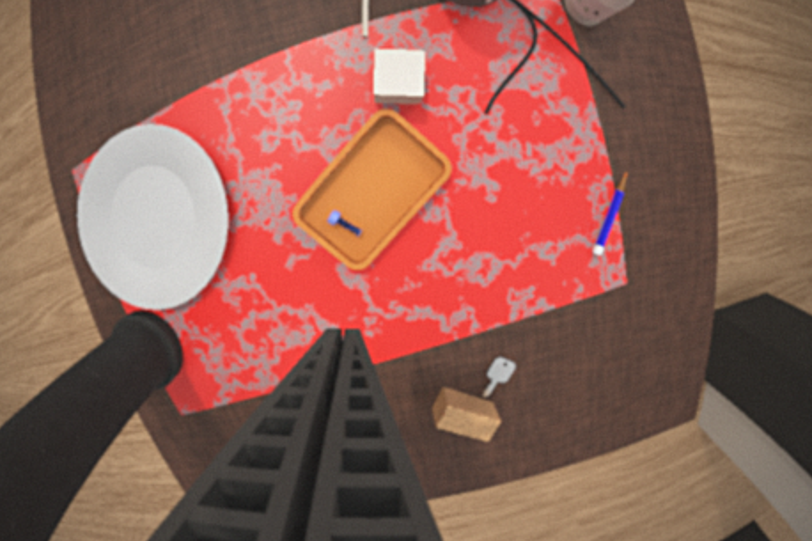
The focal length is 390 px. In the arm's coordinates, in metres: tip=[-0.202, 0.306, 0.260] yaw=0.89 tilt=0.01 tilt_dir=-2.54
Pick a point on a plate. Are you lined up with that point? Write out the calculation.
Plate: at (153, 217)
Where the gripper would land: (367, 230)
Error right in the image ≈ -0.210 m
Error up in the image ≈ 0.021 m
Image right, in the arm's axes = (cos(yaw), sin(yaw)) = (cos(0.89), sin(0.89)) = (0.629, 0.777)
Image up, in the arm's axes = (-sin(yaw), cos(yaw)) = (-0.777, 0.629)
Move = error right · image right + error up · image up = -0.210 · (0.629, 0.777) + 0.021 · (-0.777, 0.629) = (-0.148, -0.150) m
Target = tip + move = (-0.202, 0.306) + (-0.148, -0.150) = (-0.350, 0.156) m
Length of the move = √((-0.148)² + (-0.150)²) = 0.211 m
Lined up (within 0.02 m)? 0.211 ≥ 0.02, so no
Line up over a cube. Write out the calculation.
Cube: at (398, 77)
Where the gripper would land: (367, 230)
Error right in the image ≈ 0.025 m
Error up in the image ≈ 0.128 m
Image right, in the arm's axes = (cos(yaw), sin(yaw)) = (cos(0.89), sin(0.89)) = (0.629, 0.777)
Image up, in the arm's axes = (-sin(yaw), cos(yaw)) = (-0.777, 0.629)
Move = error right · image right + error up · image up = 0.025 · (0.629, 0.777) + 0.128 · (-0.777, 0.629) = (-0.084, 0.100) m
Target = tip + move = (-0.202, 0.306) + (-0.084, 0.100) = (-0.286, 0.406) m
Length of the move = √((-0.084)² + 0.100²) = 0.131 m
Already lined up (within 0.02 m)? 0.131 ≥ 0.02, so no
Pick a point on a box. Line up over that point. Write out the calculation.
Box: at (465, 414)
Where the gripper would land: (367, 230)
Error right in the image ≈ 0.097 m
Error up in the image ≈ -0.170 m
Image right, in the arm's axes = (cos(yaw), sin(yaw)) = (cos(0.89), sin(0.89)) = (0.629, 0.777)
Image up, in the arm's axes = (-sin(yaw), cos(yaw)) = (-0.777, 0.629)
Move = error right · image right + error up · image up = 0.097 · (0.629, 0.777) + (-0.170) · (-0.777, 0.629) = (0.193, -0.032) m
Target = tip + move = (-0.202, 0.306) + (0.193, -0.032) = (-0.009, 0.274) m
Length of the move = √(0.193² + (-0.032)²) = 0.196 m
Already lined up (within 0.02 m)? 0.196 ≥ 0.02, so no
